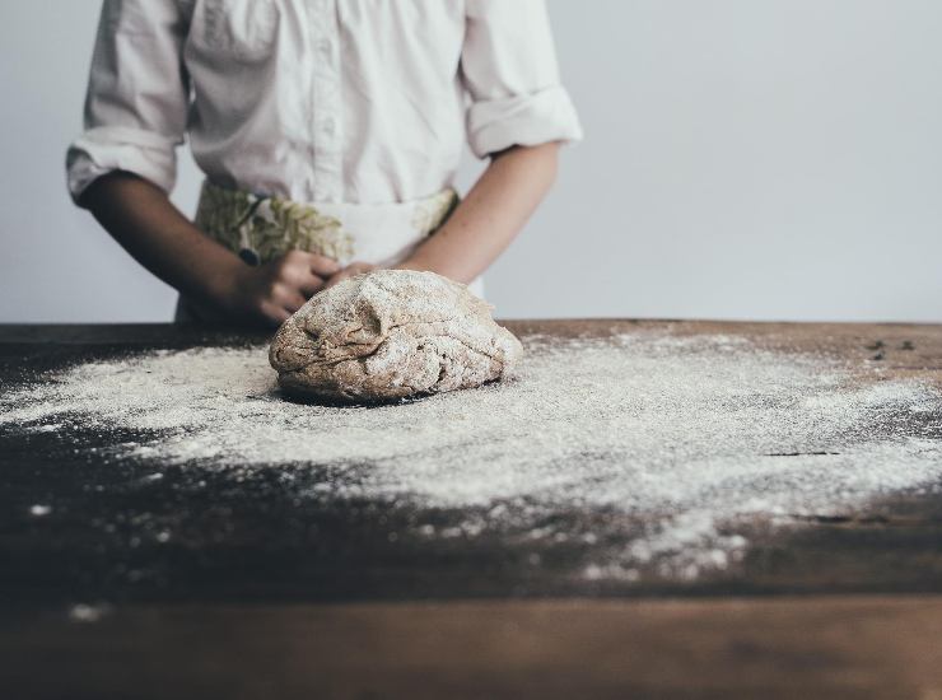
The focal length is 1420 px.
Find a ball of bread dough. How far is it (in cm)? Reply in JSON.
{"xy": [391, 339], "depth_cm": 135.0}
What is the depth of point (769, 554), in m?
1.035
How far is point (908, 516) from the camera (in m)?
1.091
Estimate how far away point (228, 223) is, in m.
1.809
